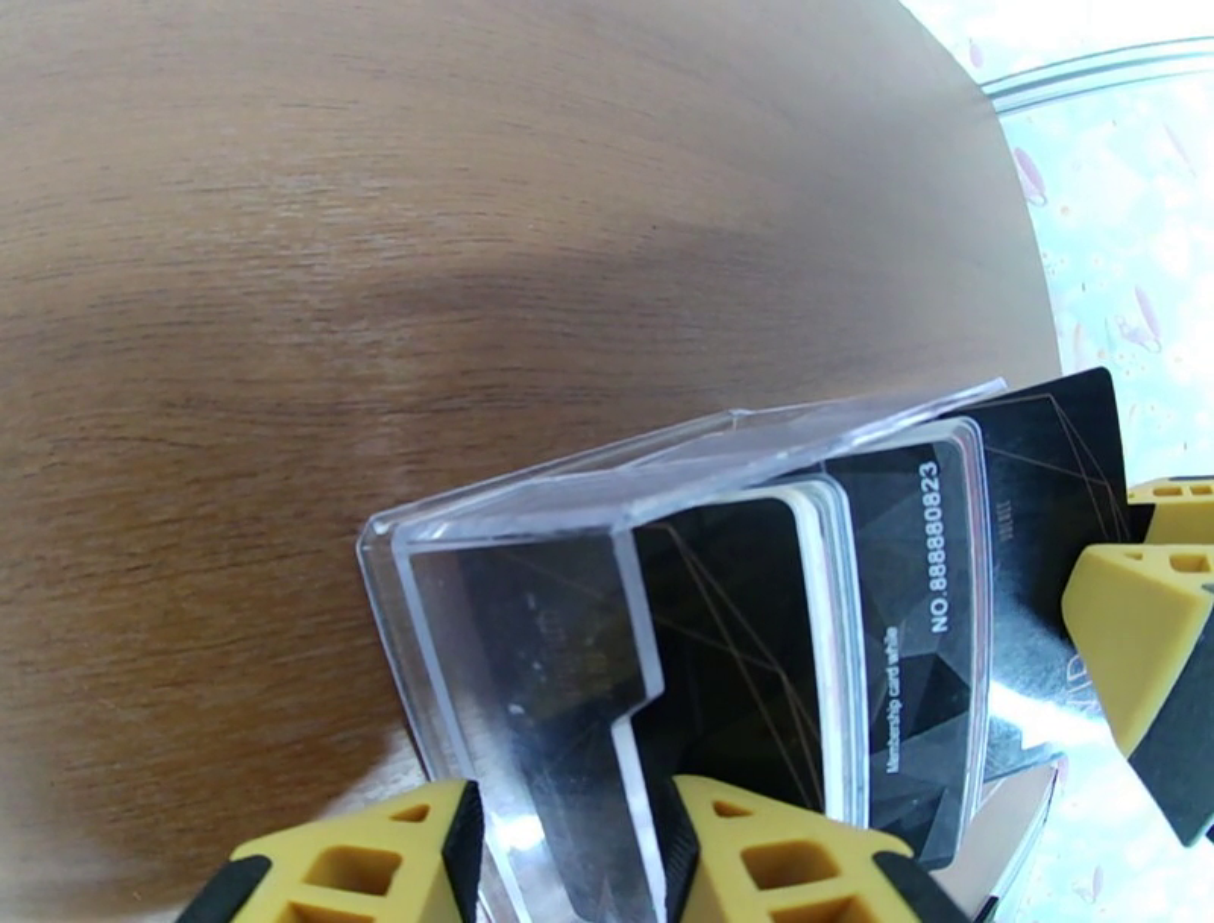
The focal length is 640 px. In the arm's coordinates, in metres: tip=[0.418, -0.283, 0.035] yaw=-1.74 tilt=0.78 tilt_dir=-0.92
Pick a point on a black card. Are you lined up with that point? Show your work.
Black card: pixel (1052, 437)
Spot straight below the gripper: (513, 744)
Error right in the image ~ 0.071 m
Error up in the image ~ 0.056 m
Image right, in the arm's axes = (cos(yaw), sin(yaw)) = (cos(-1.74), sin(-1.74)) = (-0.168, -0.986)
Image up, in the arm's axes = (-sin(yaw), cos(yaw)) = (0.986, -0.168)
Move = error right * image right + error up * image up = 0.071 * (-0.168, -0.986) + 0.056 * (0.986, -0.168) = (0.043, -0.079) m
New position = tip + move = (0.418, -0.283) + (0.043, -0.079) = (0.461, -0.362) m
Length of the move = sqrt(0.043**2 + (-0.079)**2) = 0.090 m
Lined up (within 0.02 m)? 0.090 >= 0.02, so no
